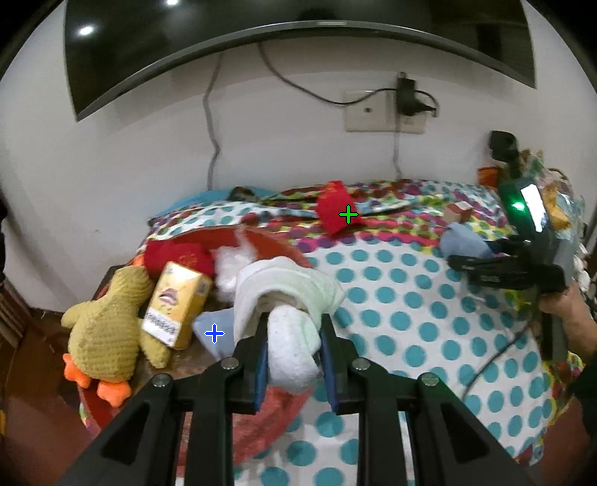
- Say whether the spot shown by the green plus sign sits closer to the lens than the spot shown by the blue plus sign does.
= Nope.
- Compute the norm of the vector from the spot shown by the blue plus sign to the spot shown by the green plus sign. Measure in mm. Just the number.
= 236
